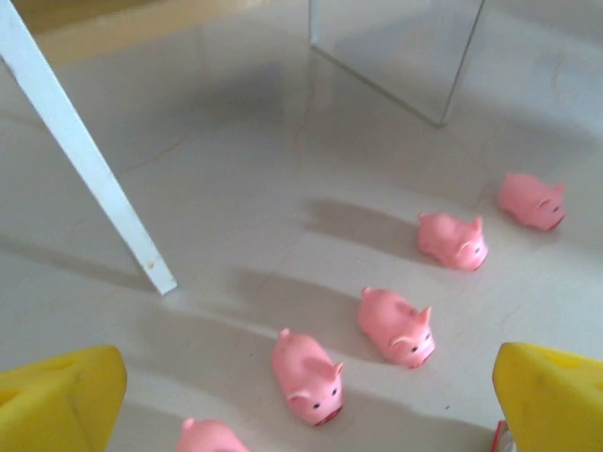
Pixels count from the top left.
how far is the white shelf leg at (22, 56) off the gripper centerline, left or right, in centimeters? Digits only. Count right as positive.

-9.5

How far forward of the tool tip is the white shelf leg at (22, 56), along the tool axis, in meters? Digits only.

0.065

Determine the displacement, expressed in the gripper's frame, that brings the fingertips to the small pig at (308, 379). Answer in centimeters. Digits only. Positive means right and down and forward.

[0.1, 7.6, 6.3]

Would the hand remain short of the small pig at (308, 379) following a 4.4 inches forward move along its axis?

No.

